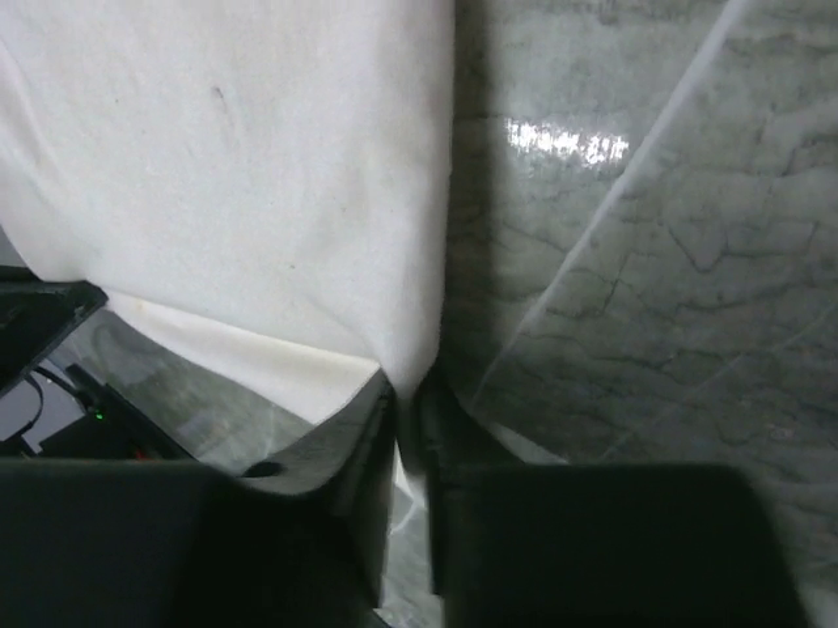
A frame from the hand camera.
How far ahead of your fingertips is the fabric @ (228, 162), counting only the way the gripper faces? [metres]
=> 0.046 m or so.
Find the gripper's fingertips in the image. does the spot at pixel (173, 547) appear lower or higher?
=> The spot at pixel (173, 547) is lower in the image.
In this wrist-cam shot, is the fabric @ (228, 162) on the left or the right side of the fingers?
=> Left, no doubt.
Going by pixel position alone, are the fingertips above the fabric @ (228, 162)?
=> No.
